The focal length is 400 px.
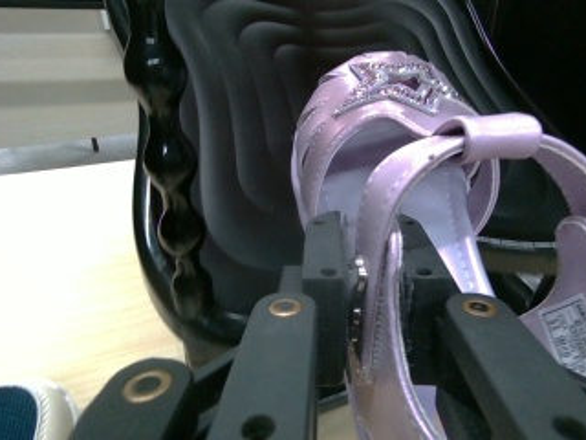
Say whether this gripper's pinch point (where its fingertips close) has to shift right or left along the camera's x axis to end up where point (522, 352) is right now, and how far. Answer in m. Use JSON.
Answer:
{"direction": "right", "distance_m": 0.017}

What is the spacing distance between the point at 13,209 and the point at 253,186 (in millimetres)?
296

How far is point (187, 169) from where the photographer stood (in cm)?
13.0

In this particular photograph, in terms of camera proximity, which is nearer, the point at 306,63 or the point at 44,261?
the point at 306,63

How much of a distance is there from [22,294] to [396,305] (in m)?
0.317

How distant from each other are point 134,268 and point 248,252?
177mm

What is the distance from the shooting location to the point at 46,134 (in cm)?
141.7

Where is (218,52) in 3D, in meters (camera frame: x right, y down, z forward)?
(-0.046, -0.106, 0.255)

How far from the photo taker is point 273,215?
8.02 inches

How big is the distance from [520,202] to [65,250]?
0.352 metres

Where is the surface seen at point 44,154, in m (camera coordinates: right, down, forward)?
(-0.945, -0.249, 1.579)

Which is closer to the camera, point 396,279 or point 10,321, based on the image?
point 396,279

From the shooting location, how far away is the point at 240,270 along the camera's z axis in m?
0.186

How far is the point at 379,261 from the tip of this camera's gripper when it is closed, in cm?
2.6

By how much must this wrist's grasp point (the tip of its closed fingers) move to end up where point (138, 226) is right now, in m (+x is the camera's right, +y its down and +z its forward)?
(-0.088, -0.004, 0.072)

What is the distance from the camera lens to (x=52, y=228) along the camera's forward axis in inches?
14.48

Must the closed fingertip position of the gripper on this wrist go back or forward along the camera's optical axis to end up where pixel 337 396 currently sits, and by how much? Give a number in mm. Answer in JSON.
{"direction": "forward", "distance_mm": 126}

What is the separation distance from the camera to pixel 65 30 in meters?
1.257

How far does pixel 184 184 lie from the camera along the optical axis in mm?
132

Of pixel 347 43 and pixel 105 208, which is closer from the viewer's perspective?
pixel 347 43

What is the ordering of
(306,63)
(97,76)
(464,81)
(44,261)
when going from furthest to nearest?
(97,76)
(44,261)
(464,81)
(306,63)

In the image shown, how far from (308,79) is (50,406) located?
0.773 ft

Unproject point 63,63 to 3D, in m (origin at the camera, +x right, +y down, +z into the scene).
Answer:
(-0.727, -0.499, 1.305)

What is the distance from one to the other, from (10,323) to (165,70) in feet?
0.860

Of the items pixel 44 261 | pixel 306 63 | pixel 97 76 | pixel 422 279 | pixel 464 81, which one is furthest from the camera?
pixel 97 76

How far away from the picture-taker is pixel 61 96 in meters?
1.356

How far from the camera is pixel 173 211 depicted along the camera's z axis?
0.448 ft
